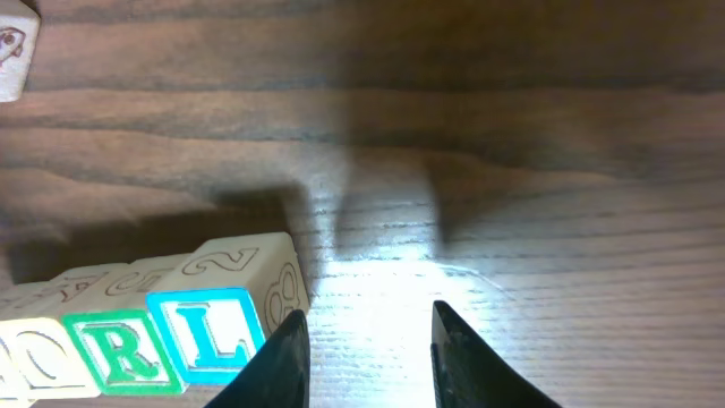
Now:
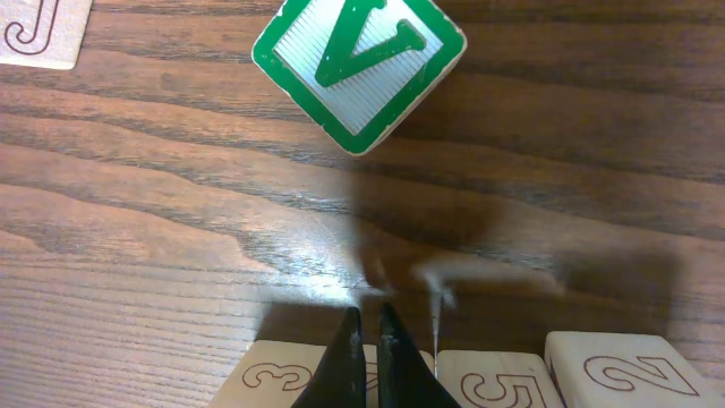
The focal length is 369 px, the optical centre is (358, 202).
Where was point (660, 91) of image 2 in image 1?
[196, 18]
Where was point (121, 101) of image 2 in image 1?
out of view
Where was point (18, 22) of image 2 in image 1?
out of view
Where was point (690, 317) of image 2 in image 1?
[298, 212]
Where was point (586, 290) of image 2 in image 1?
[217, 202]
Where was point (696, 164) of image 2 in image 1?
[247, 78]
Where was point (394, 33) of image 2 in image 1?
out of view
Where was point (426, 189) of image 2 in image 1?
[72, 135]
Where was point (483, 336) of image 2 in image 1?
[165, 253]
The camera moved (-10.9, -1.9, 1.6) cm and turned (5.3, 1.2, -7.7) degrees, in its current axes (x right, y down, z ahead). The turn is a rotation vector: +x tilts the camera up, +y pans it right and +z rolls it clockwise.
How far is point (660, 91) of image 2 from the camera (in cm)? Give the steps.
Same point in image 1: (196, 18)
Lens distortion: small
With the camera's turn undone = (196, 18) rotated by (-5.3, -1.2, 7.7) degrees = (217, 38)
Shift in x = 217 - 660 = -443 px
Pixels from centre = 217 - 358 = -141 px
Depth = (focal length * move right - pixels from centre * move ahead) / shift = (369 * (-10.9) - (-141) * 1.6) / (-443) = (-4022.1 - (-225.6)) / (-443) = -3796.5 / (-443) = 8.6 cm
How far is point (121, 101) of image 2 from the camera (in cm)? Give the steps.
Same point in image 1: out of view, so can't triangulate
Depth by eye ~ 11.1 cm
